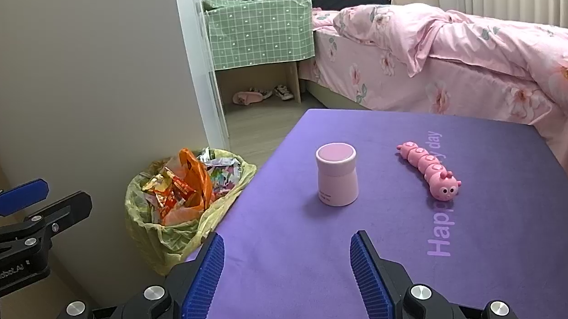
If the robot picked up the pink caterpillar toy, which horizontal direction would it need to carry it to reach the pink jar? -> left
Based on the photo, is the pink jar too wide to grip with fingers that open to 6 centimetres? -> nope
